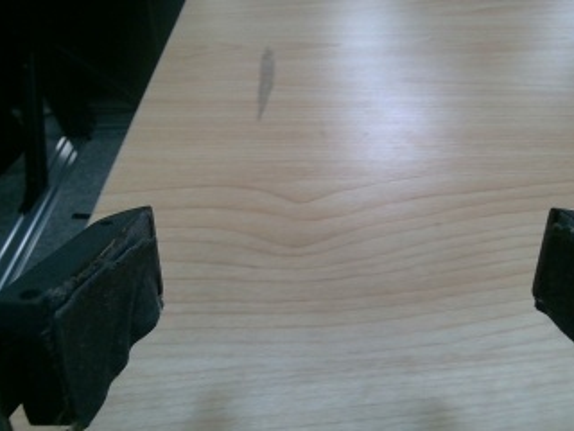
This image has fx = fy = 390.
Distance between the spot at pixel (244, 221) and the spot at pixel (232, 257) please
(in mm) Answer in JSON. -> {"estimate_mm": 19}
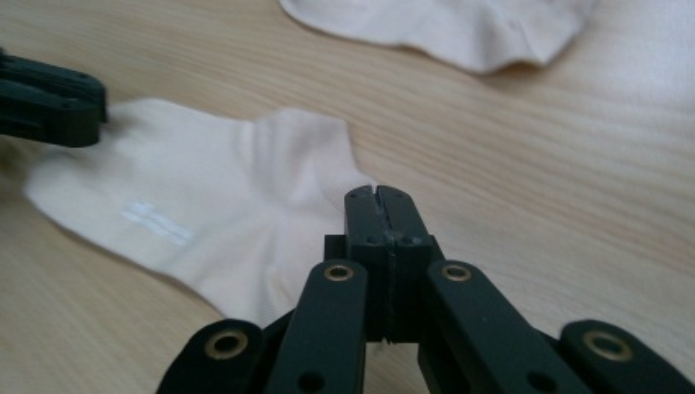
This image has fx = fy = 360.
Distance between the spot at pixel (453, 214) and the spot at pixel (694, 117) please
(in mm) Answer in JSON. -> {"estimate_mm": 99}
